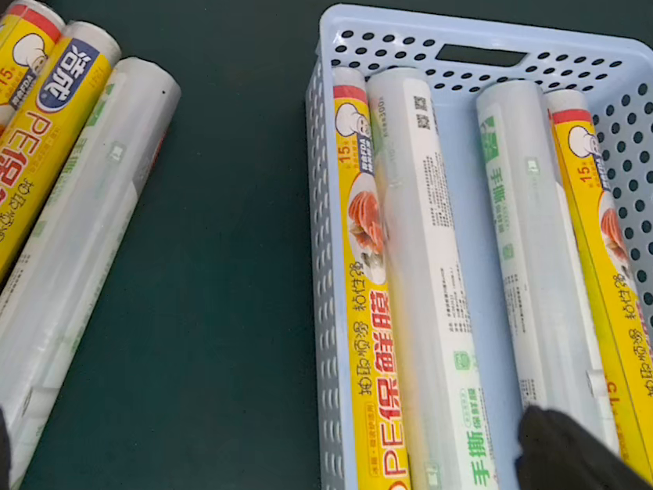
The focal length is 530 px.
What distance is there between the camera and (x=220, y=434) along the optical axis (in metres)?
0.327

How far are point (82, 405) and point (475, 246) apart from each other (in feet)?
0.914

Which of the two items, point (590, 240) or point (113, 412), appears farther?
point (590, 240)

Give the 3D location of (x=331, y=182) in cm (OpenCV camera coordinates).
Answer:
(0.2, -3.4, 29.7)

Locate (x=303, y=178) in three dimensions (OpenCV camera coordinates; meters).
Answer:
(-0.018, -0.047, 0.382)

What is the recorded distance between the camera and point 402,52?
369 millimetres

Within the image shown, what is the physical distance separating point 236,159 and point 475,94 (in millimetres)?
197

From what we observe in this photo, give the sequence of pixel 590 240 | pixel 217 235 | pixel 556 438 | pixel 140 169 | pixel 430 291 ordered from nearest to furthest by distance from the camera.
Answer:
pixel 556 438
pixel 140 169
pixel 430 291
pixel 217 235
pixel 590 240

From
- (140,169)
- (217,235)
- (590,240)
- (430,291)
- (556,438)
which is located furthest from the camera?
(590,240)

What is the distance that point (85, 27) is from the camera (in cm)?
32.2

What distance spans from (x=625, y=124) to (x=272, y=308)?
0.295 meters

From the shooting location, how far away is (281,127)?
0.388m

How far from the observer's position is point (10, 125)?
0.298 m

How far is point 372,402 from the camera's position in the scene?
0.314 m

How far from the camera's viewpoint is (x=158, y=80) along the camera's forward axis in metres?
0.320

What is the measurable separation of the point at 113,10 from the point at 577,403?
397mm

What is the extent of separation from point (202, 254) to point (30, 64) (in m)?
0.162

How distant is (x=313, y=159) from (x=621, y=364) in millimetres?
225

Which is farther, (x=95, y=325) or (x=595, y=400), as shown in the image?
(x=595, y=400)

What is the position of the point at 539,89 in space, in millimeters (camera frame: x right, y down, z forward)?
(159, -112, 403)

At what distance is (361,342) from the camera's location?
32.0 centimetres

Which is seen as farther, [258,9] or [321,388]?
[258,9]

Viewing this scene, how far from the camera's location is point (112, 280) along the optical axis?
0.328 m
